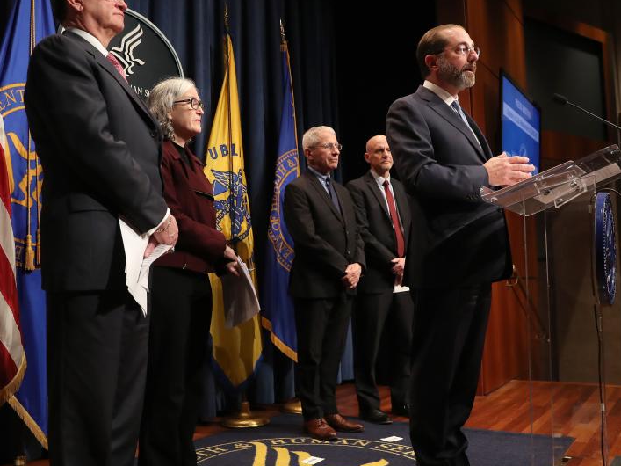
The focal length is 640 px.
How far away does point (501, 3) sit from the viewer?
5891 mm

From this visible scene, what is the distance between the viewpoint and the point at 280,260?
411 cm

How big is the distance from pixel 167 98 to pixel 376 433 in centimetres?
201

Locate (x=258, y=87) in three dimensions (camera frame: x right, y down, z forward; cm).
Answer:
(-36, -100, 439)

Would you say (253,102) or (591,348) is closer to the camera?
(591,348)

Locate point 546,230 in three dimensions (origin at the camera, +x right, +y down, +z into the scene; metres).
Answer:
(0.73, -0.01, 2.00)

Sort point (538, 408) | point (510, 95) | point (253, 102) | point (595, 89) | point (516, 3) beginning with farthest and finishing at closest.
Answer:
point (595, 89) > point (516, 3) > point (510, 95) > point (253, 102) > point (538, 408)

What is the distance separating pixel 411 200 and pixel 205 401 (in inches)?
80.5

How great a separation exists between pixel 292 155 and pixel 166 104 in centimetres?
183

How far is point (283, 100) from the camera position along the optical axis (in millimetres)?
4579

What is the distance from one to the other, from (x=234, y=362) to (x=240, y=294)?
1227mm

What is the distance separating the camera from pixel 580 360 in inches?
74.1

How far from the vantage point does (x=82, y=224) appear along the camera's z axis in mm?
1589

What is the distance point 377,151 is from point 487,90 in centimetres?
176

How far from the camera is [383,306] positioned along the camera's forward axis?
3853mm

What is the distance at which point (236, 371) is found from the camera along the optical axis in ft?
12.5

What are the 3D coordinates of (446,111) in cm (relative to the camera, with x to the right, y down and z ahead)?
(49, -44, 232)

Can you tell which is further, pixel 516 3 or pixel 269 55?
pixel 516 3

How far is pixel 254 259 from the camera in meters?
4.16

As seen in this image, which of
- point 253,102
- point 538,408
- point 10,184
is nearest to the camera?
point 538,408

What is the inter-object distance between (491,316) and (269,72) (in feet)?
8.13

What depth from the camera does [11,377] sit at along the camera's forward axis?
2.22 meters

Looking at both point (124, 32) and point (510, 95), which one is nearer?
point (124, 32)
